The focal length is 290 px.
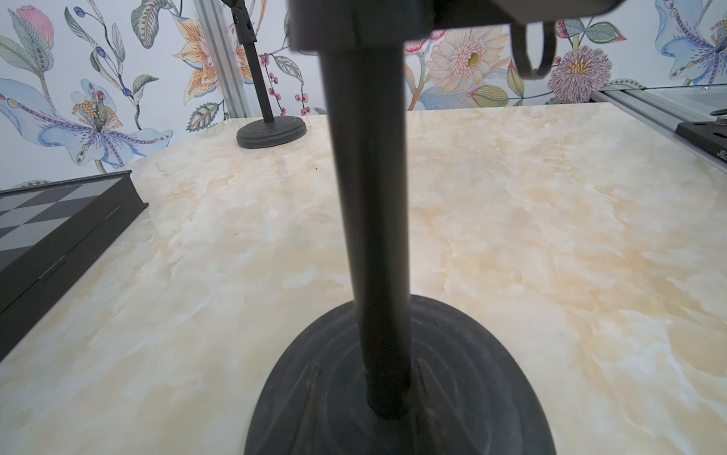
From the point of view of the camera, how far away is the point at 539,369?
134mm

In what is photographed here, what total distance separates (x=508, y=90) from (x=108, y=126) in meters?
0.68

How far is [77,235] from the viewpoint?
0.759ft

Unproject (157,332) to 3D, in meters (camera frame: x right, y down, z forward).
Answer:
(-0.124, 0.059, 0.178)

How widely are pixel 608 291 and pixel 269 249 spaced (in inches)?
8.84

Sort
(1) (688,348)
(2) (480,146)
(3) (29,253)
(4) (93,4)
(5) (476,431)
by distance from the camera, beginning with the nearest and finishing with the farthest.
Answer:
(5) (476,431), (1) (688,348), (3) (29,253), (2) (480,146), (4) (93,4)

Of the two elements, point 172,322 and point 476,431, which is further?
point 172,322

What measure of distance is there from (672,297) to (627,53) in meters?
0.49

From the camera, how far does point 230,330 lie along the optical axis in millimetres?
173

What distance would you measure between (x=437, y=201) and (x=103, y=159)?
512 millimetres

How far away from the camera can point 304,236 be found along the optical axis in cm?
24.1

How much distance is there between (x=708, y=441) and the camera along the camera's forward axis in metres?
0.11

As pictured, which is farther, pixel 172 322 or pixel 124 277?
pixel 124 277

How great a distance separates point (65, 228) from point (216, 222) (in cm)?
10.2

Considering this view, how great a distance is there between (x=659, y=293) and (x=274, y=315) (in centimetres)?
21.8

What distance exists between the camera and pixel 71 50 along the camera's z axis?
402 millimetres

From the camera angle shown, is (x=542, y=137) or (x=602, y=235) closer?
(x=602, y=235)

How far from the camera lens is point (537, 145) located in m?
0.34

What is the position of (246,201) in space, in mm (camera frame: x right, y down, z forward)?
(-121, -26, 302)

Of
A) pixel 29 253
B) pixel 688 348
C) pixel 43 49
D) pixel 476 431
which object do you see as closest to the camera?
pixel 476 431

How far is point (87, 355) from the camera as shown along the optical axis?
17.0cm

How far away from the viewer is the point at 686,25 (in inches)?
16.47

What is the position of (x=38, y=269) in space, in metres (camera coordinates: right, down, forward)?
(-0.219, 0.026, 0.199)
